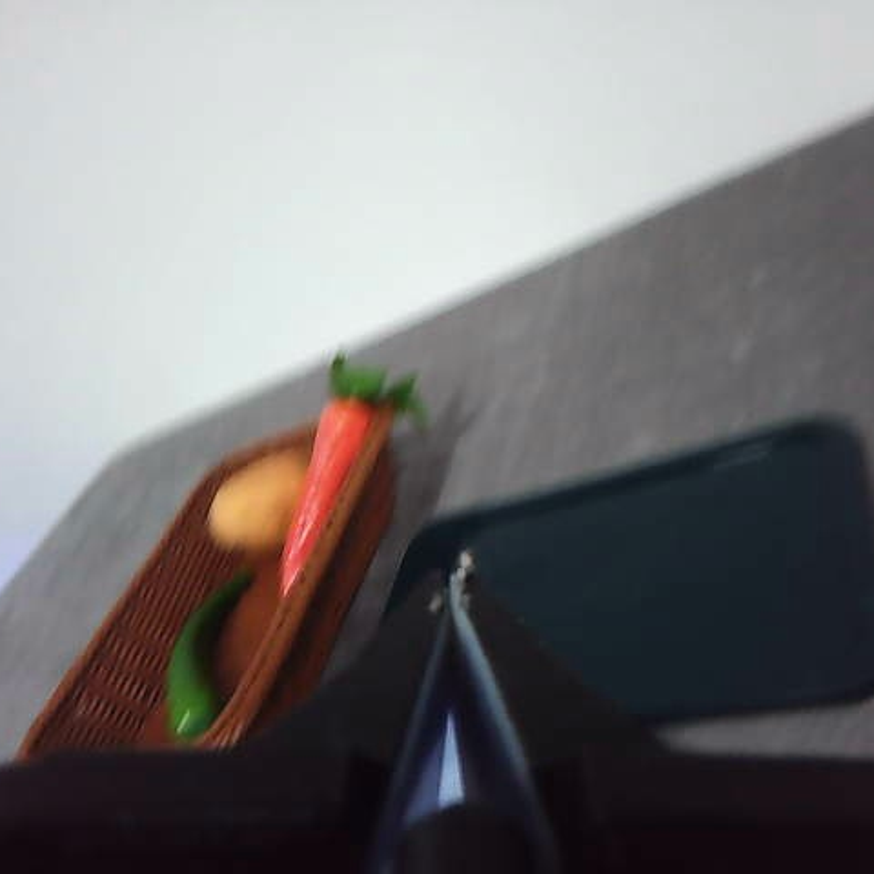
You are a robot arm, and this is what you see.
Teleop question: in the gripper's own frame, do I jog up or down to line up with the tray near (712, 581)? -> down
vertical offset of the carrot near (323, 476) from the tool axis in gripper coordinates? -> 14.5 cm down
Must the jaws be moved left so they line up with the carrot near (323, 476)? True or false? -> true
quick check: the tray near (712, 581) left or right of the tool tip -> right
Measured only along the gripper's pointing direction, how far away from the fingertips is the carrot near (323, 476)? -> approx. 37.1 cm
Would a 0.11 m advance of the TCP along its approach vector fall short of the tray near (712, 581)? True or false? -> true
